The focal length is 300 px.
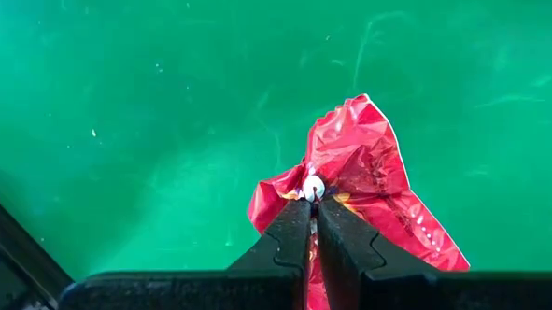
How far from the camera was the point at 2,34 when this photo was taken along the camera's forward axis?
184 millimetres

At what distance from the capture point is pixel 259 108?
17.3cm

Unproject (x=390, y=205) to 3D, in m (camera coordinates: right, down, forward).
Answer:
(0.042, 0.019, 0.109)

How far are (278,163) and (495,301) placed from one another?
150 millimetres

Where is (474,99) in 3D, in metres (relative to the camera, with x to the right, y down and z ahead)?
(0.103, -0.029, 0.151)

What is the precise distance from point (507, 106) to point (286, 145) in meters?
0.118

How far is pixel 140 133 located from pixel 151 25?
0.064 metres

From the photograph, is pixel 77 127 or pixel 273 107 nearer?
pixel 273 107

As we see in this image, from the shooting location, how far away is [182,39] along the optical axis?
0.547 ft

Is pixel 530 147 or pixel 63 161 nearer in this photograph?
pixel 530 147

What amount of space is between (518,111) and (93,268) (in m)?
0.306

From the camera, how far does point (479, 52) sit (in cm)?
14.4

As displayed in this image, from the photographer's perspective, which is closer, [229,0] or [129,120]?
[229,0]

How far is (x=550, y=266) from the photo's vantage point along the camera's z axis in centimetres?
17.7

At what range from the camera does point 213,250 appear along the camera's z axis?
21.5cm

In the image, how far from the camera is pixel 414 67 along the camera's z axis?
0.496 ft

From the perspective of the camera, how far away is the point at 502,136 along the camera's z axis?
155mm
